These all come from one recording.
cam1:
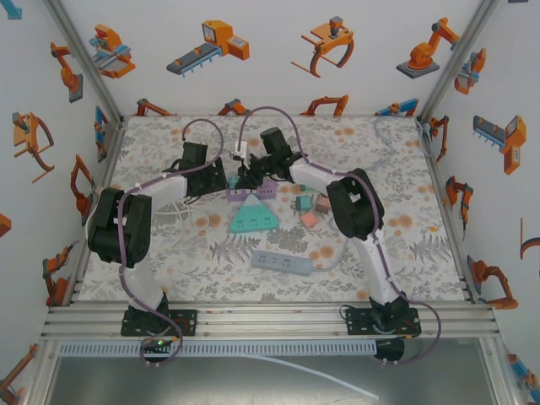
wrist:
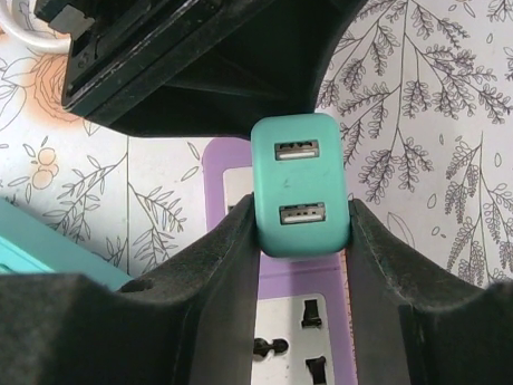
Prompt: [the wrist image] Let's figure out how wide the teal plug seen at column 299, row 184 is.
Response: about 2.5 cm

